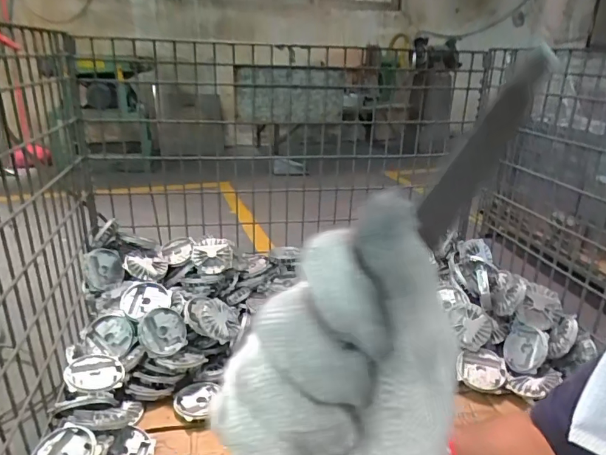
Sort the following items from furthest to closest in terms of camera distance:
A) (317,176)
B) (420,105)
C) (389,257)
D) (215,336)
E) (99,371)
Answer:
1. (317,176)
2. (420,105)
3. (215,336)
4. (99,371)
5. (389,257)

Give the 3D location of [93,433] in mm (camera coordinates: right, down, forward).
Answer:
(-368, 362, 780)

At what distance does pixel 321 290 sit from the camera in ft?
0.562

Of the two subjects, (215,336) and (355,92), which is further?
(355,92)

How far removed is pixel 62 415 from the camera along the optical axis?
2.768ft

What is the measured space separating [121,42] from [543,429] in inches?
60.62

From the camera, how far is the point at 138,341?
1.002 meters

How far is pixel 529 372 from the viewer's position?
3.179 feet

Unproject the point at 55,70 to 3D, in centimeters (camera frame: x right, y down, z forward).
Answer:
(-68.2, -43.3, 122.2)

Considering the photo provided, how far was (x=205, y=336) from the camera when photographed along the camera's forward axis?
1047 millimetres

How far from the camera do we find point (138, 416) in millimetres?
902

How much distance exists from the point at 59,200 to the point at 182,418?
593 mm

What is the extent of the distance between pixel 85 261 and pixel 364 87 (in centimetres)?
95.7

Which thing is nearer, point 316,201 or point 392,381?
point 392,381

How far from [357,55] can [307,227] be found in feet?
1.748

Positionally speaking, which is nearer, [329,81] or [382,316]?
[382,316]

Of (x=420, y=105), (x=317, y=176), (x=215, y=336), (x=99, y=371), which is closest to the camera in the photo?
(x=99, y=371)

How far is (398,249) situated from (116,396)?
2.994ft

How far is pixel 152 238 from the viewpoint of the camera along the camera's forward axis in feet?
4.403

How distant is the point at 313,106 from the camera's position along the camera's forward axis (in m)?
1.526

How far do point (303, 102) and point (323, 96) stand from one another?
12.1cm

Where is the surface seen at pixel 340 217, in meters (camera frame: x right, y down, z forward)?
(0.120, -0.032, 1.434)

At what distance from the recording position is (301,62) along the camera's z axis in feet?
4.303
